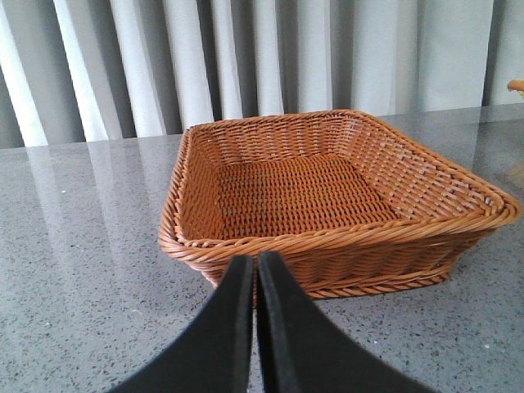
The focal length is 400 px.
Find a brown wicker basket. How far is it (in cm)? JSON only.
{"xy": [366, 212], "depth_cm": 39.0}
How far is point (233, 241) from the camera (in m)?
0.24
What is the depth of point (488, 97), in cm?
81.1
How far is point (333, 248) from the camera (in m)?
0.24
